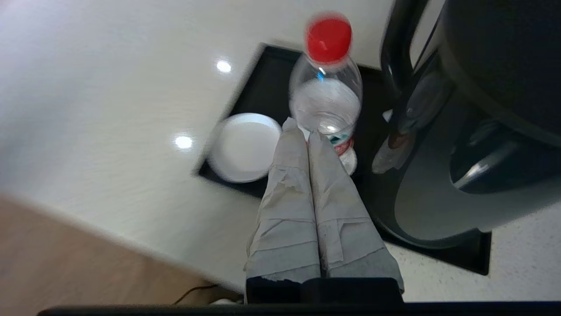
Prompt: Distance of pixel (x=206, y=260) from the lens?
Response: 319 mm

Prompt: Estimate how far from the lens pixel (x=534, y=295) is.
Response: 280 mm

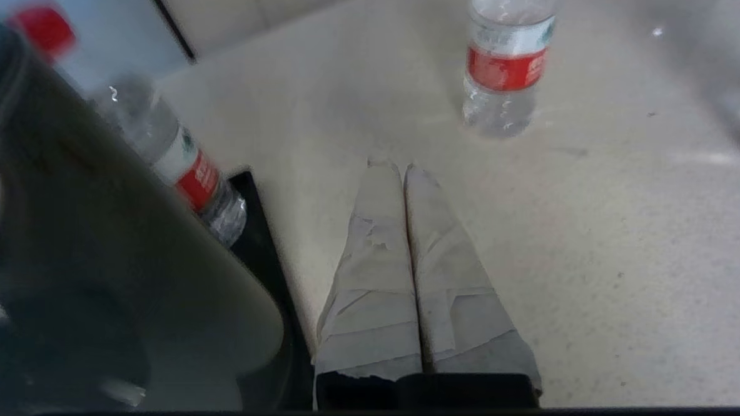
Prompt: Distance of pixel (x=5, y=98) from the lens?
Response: 91 mm

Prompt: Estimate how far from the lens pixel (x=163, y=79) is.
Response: 488 mm

